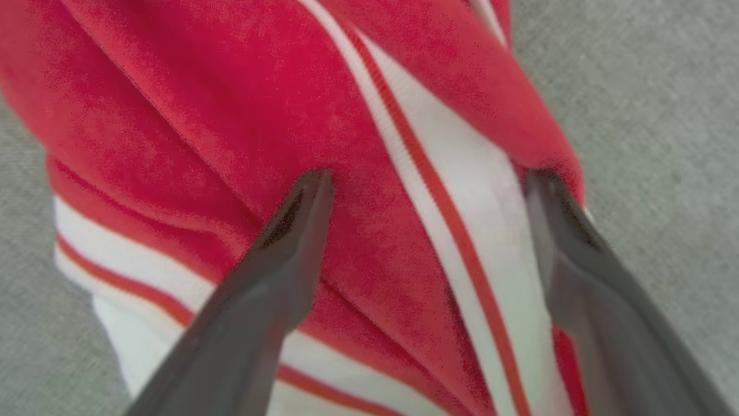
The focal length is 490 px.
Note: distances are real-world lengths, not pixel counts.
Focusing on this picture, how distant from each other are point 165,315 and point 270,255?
3.9 centimetres

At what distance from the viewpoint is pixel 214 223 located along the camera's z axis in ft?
0.340

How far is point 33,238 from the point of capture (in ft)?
0.416

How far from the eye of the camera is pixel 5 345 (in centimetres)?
14.0

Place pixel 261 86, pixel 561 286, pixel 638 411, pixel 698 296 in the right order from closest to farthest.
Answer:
pixel 638 411, pixel 561 286, pixel 261 86, pixel 698 296

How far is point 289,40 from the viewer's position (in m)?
0.100

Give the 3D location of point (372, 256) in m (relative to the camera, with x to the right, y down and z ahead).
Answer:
(0.001, 0.011, 0.113)

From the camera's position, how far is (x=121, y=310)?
0.376ft

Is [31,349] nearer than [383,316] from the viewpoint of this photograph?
No

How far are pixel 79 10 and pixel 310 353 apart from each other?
83 millimetres

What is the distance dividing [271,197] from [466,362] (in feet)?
0.195

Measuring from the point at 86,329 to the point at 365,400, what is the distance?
75 millimetres

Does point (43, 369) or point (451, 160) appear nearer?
point (451, 160)

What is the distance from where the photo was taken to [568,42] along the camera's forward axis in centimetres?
10.9

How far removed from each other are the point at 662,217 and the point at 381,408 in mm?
88

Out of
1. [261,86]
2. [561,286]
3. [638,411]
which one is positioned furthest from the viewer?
[261,86]

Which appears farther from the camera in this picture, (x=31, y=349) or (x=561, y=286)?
(x=31, y=349)

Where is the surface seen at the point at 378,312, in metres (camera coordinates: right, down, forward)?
(0.002, 0.023, 0.114)

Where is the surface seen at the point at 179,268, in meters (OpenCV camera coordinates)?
(-0.038, 0.012, 0.105)

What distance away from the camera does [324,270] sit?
112mm

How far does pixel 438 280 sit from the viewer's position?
0.114m

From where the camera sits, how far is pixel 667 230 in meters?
0.126

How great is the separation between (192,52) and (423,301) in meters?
0.073
